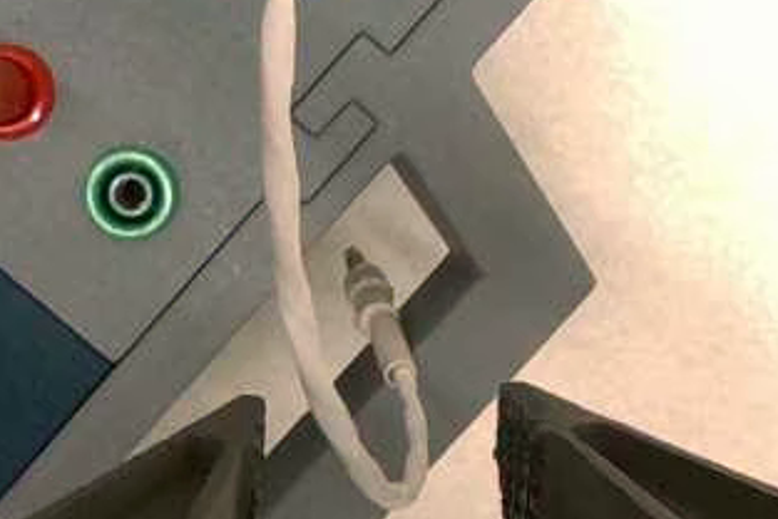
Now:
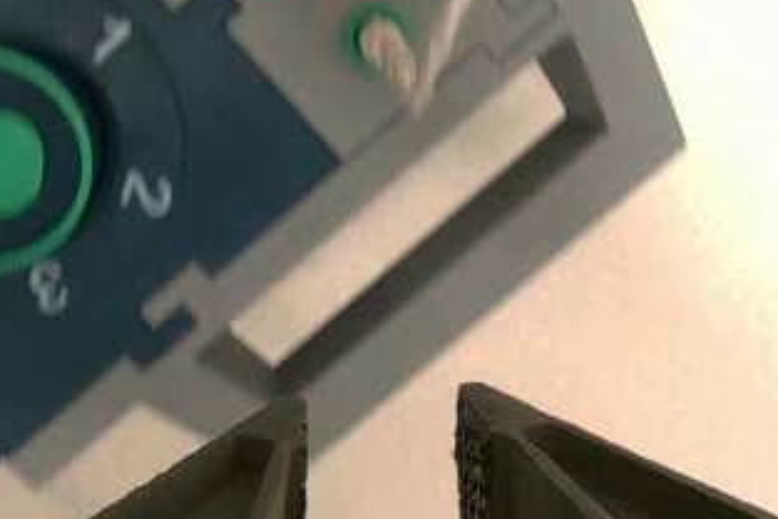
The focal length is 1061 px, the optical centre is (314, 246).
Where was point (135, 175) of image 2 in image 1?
out of view
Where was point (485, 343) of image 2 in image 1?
out of view
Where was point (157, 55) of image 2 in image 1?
out of view
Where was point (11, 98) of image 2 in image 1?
out of view
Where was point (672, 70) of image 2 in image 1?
[618, 169]
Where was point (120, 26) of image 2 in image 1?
out of view
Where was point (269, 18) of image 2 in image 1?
out of view
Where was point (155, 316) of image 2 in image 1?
out of view
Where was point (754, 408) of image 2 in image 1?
out of view
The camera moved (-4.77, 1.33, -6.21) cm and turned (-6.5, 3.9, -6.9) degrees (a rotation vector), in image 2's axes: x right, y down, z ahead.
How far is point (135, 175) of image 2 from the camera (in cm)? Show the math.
In image 1: out of view, so can't triangulate
Depth by eye ≈ 21.8 cm
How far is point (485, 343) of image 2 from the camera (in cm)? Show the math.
In image 1: out of view, so can't triangulate
Depth by eye ≈ 32.8 cm
